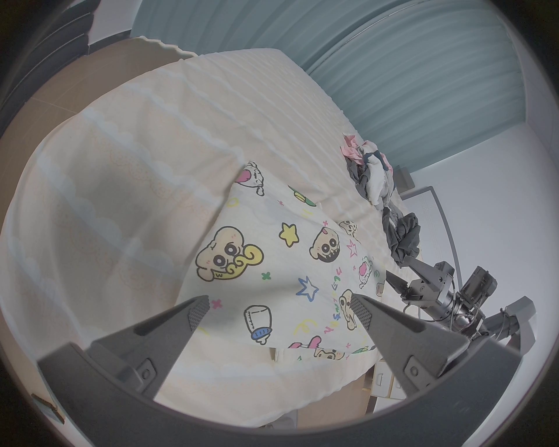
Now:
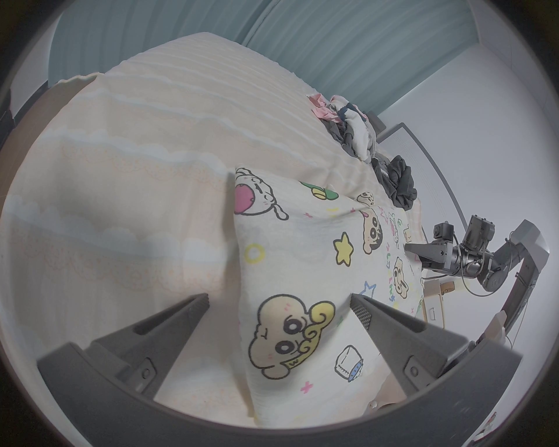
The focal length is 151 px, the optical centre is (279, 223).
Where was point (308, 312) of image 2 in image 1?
[244, 246]
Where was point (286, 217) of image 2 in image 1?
[261, 194]
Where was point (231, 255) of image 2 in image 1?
[220, 207]
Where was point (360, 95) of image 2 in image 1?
[398, 149]
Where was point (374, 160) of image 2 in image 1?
[386, 209]
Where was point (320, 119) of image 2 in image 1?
[345, 156]
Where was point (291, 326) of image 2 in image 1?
[229, 249]
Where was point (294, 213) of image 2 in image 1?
[270, 196]
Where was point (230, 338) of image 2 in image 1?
[192, 250]
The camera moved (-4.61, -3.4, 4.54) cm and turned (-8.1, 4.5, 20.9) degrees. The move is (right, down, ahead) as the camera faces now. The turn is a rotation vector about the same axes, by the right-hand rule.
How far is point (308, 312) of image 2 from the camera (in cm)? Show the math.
Same point in image 1: (244, 246)
Lens distortion: too large to triangulate
Depth ≈ 7.1 cm
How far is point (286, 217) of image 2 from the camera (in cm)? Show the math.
Same point in image 1: (261, 194)
Lens distortion: small
Corrected for the turn = (261, 194) rotated by (8.1, -4.5, -20.9) degrees = (235, 182)
Shift in x = 235 - 286 = -51 px
Pixels from centre = 235 - 279 = -44 px
Depth = (focal length · move right - pixels from centre · move ahead) / shift = (151 · (-4.61) - (-44) · 4.54) / (-51) = (-696.11 - (-199.76)) / (-51) = -496.35 / (-51) = 9.7 cm
